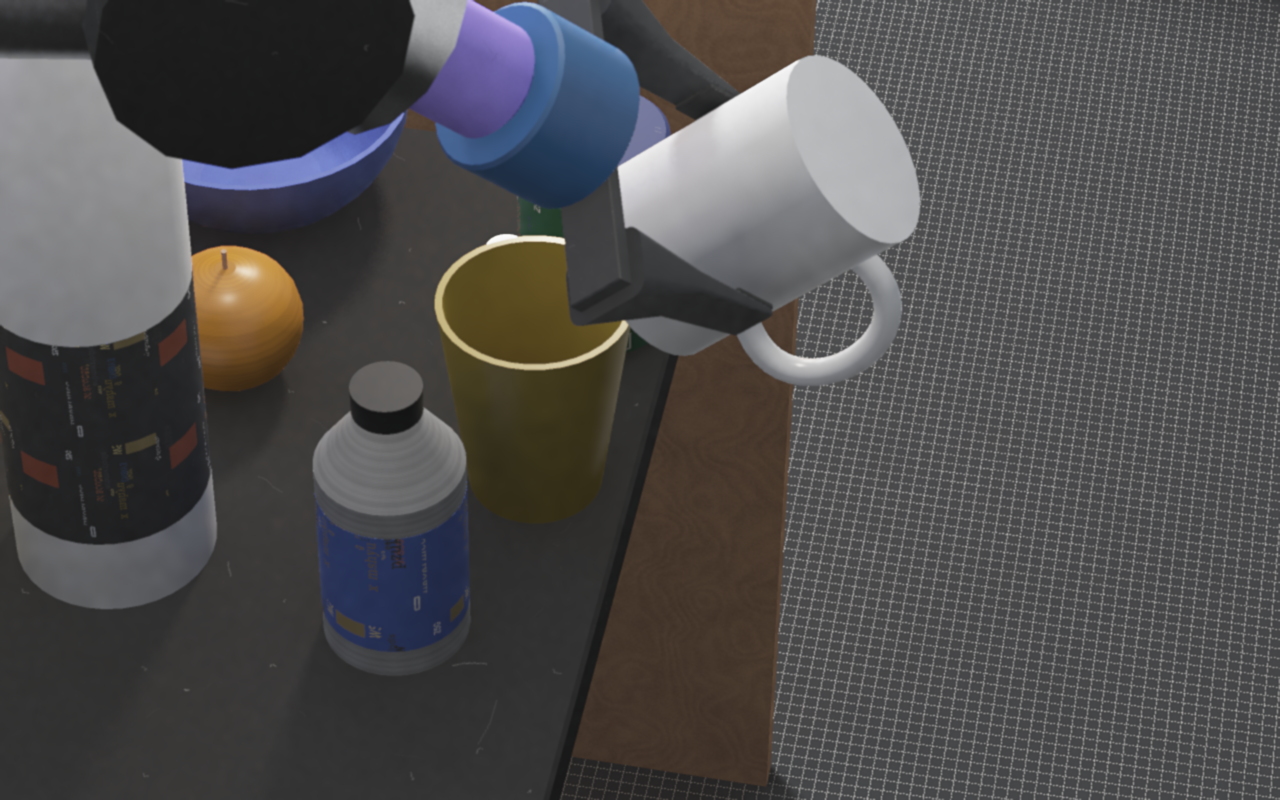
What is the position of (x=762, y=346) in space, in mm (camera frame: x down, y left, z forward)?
(-19, -44, 1314)

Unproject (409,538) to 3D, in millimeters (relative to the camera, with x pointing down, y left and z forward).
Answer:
(57, 95, 1494)

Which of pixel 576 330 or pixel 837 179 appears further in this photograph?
pixel 576 330

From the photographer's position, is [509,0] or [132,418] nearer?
[132,418]

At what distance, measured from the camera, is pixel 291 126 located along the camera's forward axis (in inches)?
43.64

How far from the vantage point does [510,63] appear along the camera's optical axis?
46.36 inches

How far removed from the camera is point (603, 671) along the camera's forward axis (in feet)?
8.12

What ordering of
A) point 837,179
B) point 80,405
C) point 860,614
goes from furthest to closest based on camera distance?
point 860,614, point 80,405, point 837,179

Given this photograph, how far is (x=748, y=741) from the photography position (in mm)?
2495

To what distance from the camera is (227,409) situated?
1.67 metres

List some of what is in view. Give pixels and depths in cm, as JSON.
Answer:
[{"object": "mug", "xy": [782, 208], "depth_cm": 124.4}, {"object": "cup", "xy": [523, 409], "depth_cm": 155.5}]

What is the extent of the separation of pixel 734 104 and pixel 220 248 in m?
0.45

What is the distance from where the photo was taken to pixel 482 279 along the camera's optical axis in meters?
1.60

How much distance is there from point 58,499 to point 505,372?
0.643 feet

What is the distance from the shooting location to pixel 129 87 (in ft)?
3.55

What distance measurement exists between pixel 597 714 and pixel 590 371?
0.98 m

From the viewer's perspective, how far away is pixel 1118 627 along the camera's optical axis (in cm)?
263.8

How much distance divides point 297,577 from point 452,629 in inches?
3.33
